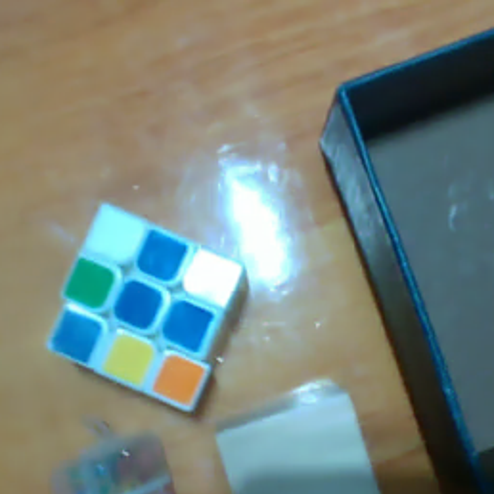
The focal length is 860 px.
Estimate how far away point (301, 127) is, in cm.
35.3
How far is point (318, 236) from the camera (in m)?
0.353
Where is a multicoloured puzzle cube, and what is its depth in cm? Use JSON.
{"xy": [152, 293], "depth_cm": 29.8}
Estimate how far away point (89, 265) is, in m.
0.299
